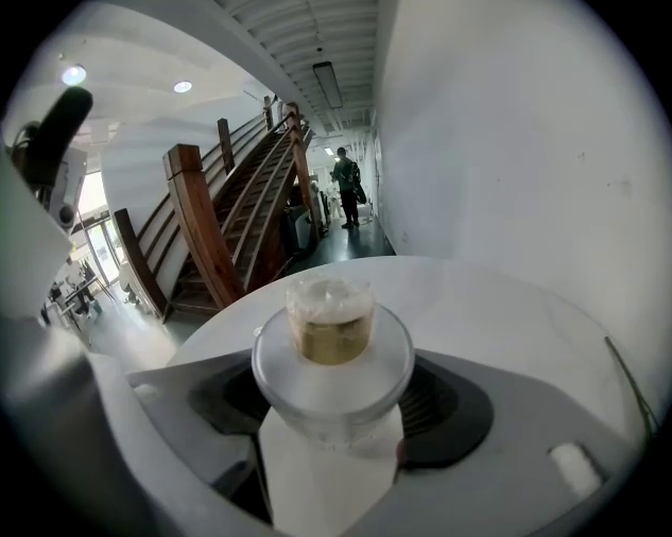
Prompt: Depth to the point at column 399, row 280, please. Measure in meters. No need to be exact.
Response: 0.23 m

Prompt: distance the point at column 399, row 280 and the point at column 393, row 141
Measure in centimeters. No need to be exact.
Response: 179 cm

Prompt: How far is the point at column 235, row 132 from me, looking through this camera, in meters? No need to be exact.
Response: 2.35 m

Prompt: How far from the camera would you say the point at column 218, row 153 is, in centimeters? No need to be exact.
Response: 208 cm

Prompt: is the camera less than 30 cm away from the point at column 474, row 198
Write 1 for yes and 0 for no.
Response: 0

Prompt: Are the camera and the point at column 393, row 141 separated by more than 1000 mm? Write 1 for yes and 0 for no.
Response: 1

